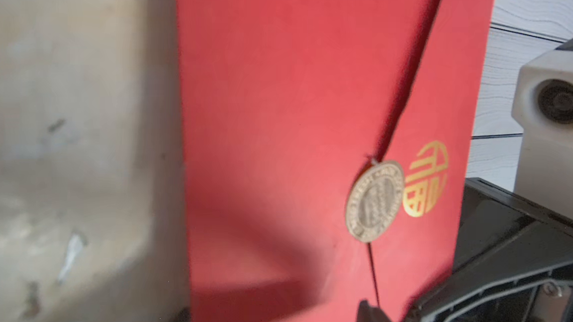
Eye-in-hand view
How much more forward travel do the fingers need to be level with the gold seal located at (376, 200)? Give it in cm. 1.9 cm
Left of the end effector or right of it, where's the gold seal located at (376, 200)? right
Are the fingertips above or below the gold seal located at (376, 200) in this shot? below
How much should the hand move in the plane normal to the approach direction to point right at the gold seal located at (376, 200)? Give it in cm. right 3.2 cm, up 2.3 cm
